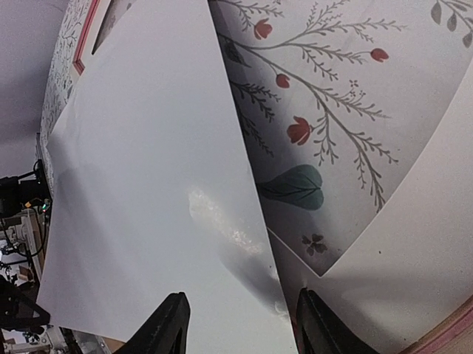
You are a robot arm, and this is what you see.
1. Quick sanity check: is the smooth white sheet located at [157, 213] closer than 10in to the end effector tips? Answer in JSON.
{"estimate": true}
